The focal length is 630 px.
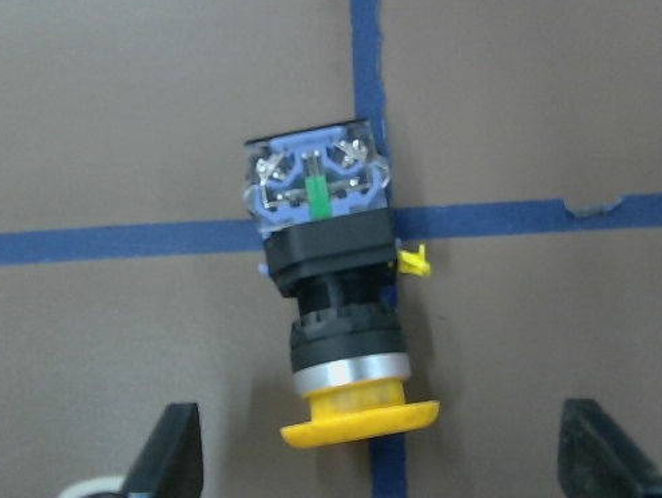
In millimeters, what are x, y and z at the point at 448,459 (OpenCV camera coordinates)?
(32, 57, 166)

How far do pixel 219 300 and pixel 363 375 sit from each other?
5.6 cm

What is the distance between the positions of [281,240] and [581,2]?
12.3 cm

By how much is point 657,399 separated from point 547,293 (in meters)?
0.040

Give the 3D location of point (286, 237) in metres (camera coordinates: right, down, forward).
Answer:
(-0.011, -0.003, 0.152)

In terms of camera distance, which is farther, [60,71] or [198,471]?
[60,71]

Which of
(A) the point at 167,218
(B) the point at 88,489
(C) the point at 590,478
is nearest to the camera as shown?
(C) the point at 590,478

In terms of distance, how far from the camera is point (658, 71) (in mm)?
188

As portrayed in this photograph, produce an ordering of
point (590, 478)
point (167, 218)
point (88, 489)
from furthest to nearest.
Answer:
point (167, 218), point (88, 489), point (590, 478)

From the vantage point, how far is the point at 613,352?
170 millimetres

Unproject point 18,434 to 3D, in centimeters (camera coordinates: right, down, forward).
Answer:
(-8.8, 5.2, 17.4)

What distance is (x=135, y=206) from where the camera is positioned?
18.7 centimetres

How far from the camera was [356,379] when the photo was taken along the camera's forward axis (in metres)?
0.142

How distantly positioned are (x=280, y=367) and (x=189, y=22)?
11.2cm

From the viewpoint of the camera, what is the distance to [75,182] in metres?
0.190

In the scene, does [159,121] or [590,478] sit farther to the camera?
[159,121]

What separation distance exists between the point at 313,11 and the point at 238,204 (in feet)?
0.217

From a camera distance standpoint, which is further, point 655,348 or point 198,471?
point 655,348

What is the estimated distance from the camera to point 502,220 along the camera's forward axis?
18.0cm

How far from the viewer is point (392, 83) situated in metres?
0.192

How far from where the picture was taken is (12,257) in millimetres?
185

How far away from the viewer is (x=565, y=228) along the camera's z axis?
179mm

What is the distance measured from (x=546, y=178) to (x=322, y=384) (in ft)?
0.299
